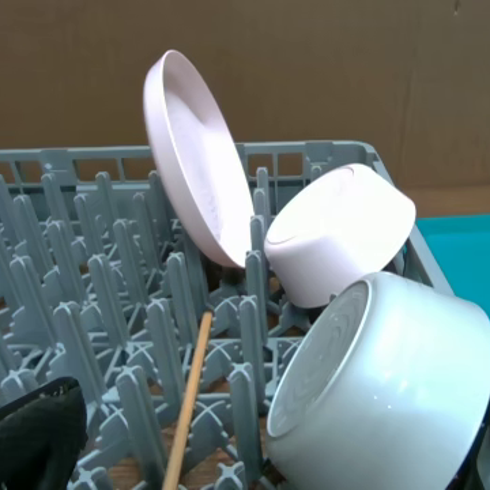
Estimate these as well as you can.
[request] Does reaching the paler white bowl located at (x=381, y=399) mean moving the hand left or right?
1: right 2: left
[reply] 1
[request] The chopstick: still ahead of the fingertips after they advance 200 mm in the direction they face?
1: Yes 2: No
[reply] 2
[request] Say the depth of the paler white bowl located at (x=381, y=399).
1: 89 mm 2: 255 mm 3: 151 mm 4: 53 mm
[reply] 3
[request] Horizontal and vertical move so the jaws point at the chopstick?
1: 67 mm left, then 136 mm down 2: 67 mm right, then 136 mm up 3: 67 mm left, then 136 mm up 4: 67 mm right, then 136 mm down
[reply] 1
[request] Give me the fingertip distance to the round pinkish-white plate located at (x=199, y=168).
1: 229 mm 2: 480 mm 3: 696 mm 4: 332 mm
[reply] 4
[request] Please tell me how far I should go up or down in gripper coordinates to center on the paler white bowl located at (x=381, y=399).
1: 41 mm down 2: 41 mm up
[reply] 1
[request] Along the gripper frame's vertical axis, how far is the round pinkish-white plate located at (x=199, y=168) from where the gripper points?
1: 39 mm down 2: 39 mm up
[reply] 1
